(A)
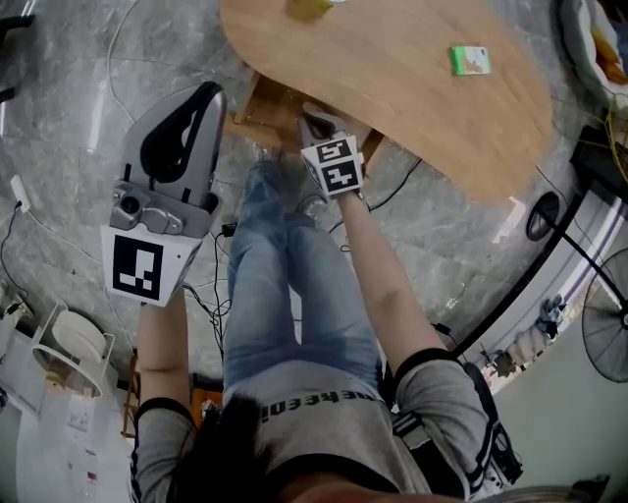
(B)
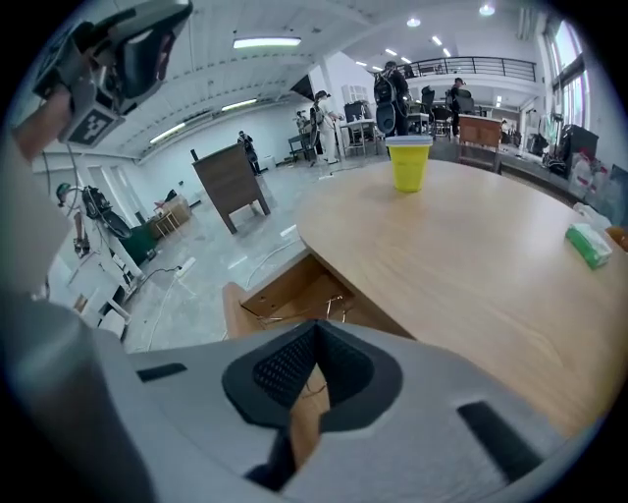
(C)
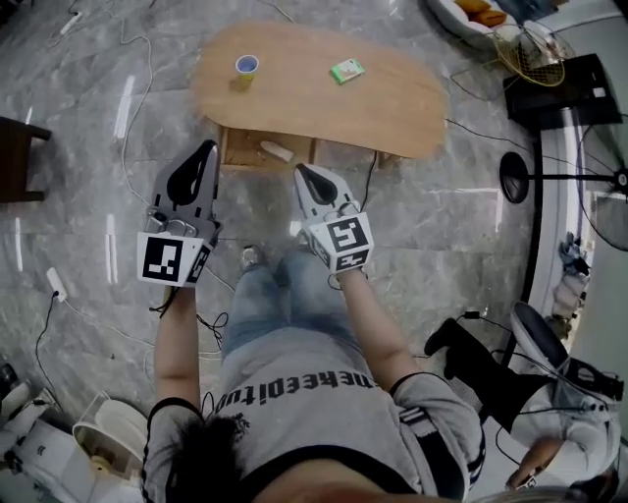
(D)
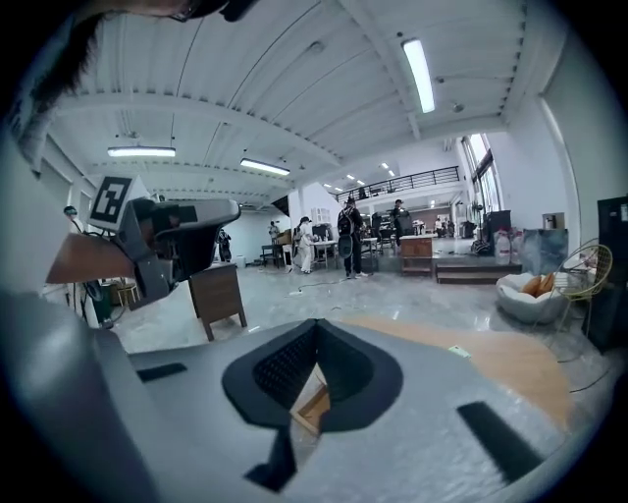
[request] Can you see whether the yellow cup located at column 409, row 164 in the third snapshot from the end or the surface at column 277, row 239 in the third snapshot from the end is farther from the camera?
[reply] surface at column 277, row 239 in the third snapshot from the end
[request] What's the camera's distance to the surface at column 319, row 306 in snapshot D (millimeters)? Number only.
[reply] 1960
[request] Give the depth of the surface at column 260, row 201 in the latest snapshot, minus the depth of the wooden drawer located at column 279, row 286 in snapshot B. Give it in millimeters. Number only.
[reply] 5483
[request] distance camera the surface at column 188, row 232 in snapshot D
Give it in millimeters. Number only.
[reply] 142
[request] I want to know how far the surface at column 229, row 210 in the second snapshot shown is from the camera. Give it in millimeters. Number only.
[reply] 1269
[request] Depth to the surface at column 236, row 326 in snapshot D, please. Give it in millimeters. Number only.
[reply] 1511
